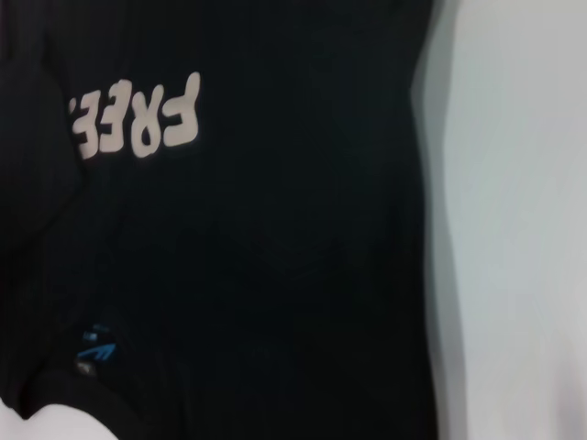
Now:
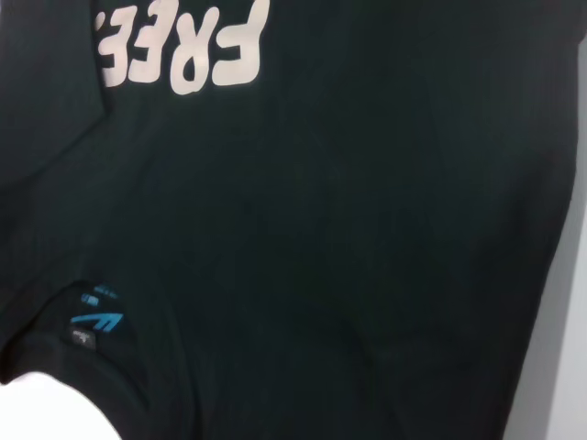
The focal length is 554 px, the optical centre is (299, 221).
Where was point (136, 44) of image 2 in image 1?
[102, 121]
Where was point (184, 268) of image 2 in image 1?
[159, 296]
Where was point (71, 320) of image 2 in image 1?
[77, 355]
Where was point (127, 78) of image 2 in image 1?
[99, 149]
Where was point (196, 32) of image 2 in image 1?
[147, 106]
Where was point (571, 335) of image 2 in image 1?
[427, 294]
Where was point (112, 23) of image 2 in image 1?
[81, 106]
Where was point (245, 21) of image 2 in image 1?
[183, 93]
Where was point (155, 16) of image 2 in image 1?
[114, 97]
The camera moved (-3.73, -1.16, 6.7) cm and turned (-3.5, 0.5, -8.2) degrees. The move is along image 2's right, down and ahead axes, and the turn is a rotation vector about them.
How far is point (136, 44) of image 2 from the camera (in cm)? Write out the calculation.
Match in image 1: (102, 121)
Lens distortion: small
Without the rotation = (102, 121) rotated by (3.5, -0.5, 8.2) degrees = (113, 57)
Shift in x = 113 - 136 = -23 px
Pixels from centre = 113 - 299 = -186 px
Depth = (focal length × move right - pixels from centre × move ahead) / shift = (554 × (-3.73) - (-186) × 6.7) / (-23) = (-2066.42 - (-1246.2)) / (-23) = -820.22 / (-23) = 35.7 cm
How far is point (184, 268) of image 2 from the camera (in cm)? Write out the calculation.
Match in image 1: (159, 296)
Lens distortion: small
Without the rotation = (159, 296) rotated by (3.5, -0.5, 8.2) degrees = (148, 241)
Shift in x = 148 - 184 = -36 px
Pixels from centre = 148 - 299 = -151 px
Depth = (focal length × move right - pixels from centre × move ahead) / shift = (554 × (-3.73) - (-151) × 6.7) / (-36) = (-2066.42 - (-1011.7)) / (-36) = -1054.72 / (-36) = 29.3 cm
